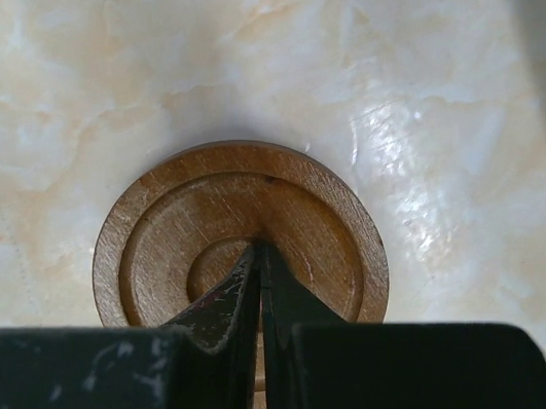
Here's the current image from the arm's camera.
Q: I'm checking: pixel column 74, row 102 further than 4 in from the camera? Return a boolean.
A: True
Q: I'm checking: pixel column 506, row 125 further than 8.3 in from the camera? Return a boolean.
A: False
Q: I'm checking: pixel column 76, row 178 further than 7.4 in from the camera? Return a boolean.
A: False
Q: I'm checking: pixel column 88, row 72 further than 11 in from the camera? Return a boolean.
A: False
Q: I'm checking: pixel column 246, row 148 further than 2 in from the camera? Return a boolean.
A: True
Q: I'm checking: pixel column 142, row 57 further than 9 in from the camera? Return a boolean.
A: False
